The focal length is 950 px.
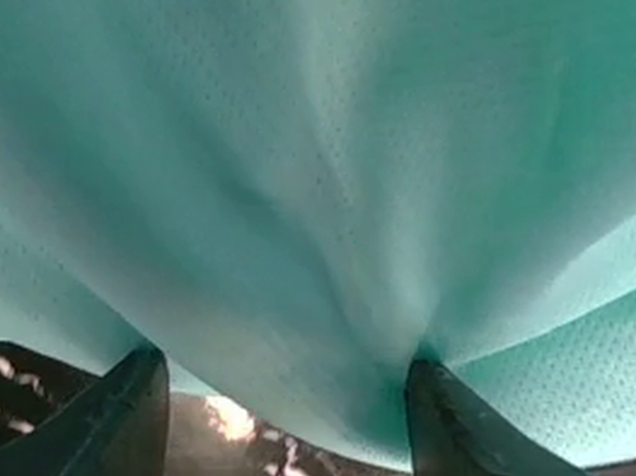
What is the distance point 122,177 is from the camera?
134 mm

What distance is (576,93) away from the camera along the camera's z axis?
0.415ft

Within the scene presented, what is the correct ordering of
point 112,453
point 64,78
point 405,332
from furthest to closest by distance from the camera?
point 405,332 > point 64,78 > point 112,453

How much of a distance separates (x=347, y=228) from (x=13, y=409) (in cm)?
9.9

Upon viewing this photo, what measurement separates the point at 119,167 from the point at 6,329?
0.139ft

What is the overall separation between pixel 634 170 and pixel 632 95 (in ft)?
0.034

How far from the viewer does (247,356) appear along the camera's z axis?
15.1cm

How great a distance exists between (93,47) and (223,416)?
9.8 cm

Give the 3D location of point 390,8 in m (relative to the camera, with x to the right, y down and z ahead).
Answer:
(0.009, -0.030, 0.123)

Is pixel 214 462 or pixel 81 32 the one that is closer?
pixel 81 32

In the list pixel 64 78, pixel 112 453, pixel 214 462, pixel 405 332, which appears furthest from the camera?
pixel 214 462

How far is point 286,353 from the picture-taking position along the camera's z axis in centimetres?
15.0

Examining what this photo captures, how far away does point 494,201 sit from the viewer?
0.447ft

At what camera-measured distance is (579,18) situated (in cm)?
12.2

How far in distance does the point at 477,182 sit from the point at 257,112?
3.3 cm

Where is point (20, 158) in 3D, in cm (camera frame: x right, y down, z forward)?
(-4.2, -1.1, 13.2)

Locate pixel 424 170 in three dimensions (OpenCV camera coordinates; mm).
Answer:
(15, -10, 135)

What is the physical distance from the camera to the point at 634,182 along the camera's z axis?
0.129m

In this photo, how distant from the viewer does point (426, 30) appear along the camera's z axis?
0.125 metres

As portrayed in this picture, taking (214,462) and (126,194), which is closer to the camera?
(126,194)

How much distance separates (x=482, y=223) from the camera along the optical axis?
0.138 meters

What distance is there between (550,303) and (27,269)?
0.267ft

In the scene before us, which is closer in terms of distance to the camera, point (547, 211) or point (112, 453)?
point (112, 453)
